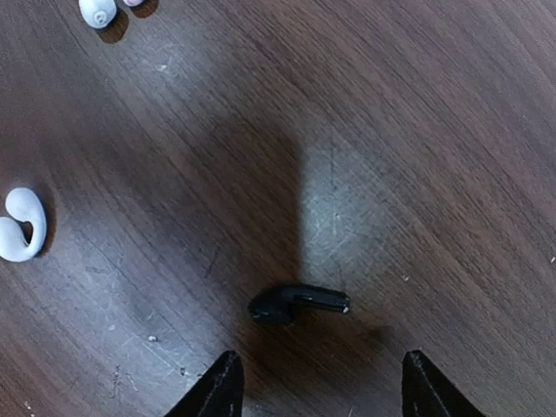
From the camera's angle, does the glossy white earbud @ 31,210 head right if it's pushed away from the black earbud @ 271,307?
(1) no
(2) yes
1
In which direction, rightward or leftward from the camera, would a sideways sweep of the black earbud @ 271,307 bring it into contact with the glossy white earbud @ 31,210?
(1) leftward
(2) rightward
1
